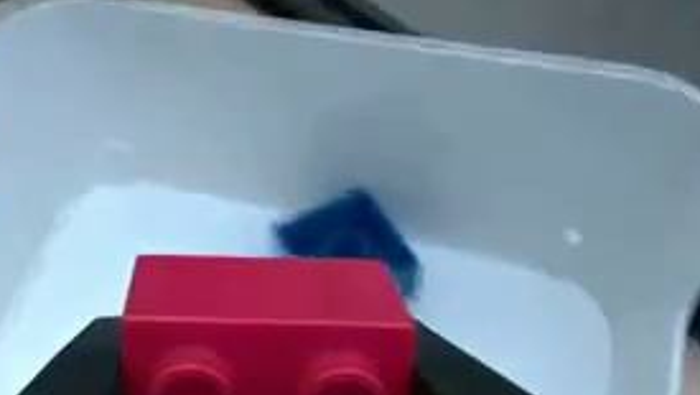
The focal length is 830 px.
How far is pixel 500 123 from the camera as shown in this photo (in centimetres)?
22.3

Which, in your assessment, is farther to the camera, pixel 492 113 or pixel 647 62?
pixel 647 62

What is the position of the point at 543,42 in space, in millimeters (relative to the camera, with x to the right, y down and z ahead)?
(320, -267, 1508)

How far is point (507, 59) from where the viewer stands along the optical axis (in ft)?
0.69

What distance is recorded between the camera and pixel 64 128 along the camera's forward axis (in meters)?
0.26

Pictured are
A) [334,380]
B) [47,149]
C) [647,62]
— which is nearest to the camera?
[334,380]

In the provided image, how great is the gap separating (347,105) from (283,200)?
0.160 ft

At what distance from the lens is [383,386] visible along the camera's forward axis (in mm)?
85

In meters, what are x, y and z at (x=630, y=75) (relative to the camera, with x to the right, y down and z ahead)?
(0.062, -0.028, 0.203)

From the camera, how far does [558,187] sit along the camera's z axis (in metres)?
0.23

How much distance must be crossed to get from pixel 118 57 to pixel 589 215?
5.60 inches

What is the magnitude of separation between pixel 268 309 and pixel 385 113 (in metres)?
0.15

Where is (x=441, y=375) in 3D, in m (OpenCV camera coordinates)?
(0.009, 0.018, 0.087)

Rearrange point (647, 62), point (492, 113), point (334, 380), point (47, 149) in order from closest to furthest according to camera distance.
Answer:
point (334, 380) → point (492, 113) → point (47, 149) → point (647, 62)

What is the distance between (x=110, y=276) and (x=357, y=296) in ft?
0.62

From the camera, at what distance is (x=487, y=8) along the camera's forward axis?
1.57 meters

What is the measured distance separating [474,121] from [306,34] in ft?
0.16

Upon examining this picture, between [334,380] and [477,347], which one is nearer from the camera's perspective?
[334,380]

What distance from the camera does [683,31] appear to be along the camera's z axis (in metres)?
1.51

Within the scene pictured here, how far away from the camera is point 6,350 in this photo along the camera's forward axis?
0.25m

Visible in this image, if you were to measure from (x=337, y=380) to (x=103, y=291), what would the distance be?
7.59 inches

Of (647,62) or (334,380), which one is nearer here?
(334,380)

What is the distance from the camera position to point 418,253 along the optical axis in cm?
26.4
